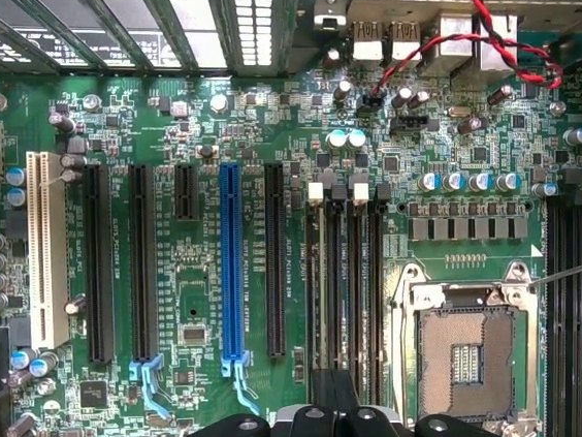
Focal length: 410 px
(1) how far behind pixel (239, 20), depth-wise, is pixel (546, 29) in centimetres?
Solution: 4.7 centimetres.
(2) Roughly how far is pixel (247, 345) from pixel (258, 225) in the actual scene in centimetres?
Solution: 5.9 centimetres.
(3) depth from camera for pixel (247, 345)
Answer in centimetres.
Solution: 19.8 centimetres.
